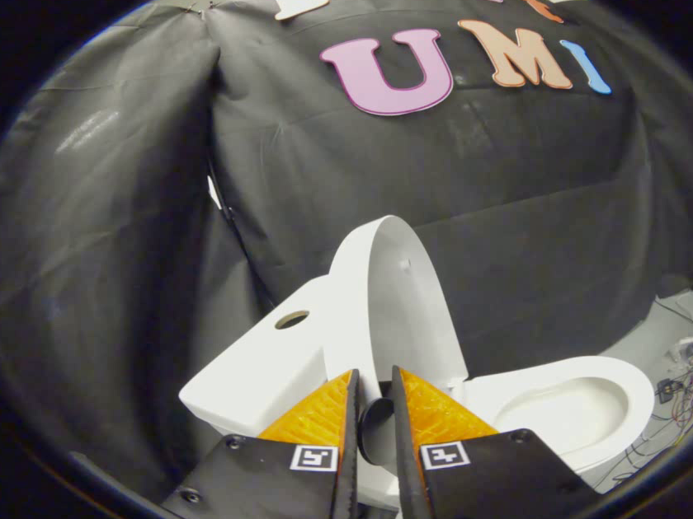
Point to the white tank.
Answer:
[256,369]

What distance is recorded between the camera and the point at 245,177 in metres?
0.563

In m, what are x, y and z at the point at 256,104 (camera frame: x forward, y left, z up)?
(0.538, 0.236, 0.441)

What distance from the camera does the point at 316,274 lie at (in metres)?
0.617

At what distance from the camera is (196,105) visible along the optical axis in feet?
1.464

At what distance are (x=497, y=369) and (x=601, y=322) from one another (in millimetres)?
451

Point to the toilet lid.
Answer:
(392, 291)

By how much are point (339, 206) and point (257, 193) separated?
0.622ft

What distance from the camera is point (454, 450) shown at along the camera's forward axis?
2.15 inches

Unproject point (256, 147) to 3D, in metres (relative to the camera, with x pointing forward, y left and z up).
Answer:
(0.558, 0.217, 0.300)

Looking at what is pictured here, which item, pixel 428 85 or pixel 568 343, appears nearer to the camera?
pixel 428 85

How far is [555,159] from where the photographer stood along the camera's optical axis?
20.19 inches

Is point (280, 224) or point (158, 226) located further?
point (280, 224)

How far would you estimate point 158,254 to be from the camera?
354 mm

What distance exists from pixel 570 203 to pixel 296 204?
72.7cm

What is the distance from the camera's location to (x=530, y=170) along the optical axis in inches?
21.00

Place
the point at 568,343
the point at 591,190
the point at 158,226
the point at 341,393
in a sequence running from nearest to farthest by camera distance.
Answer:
1. the point at 341,393
2. the point at 158,226
3. the point at 591,190
4. the point at 568,343

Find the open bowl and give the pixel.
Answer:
[569, 406]

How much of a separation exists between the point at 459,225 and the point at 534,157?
1.004 ft

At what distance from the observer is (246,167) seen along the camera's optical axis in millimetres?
560
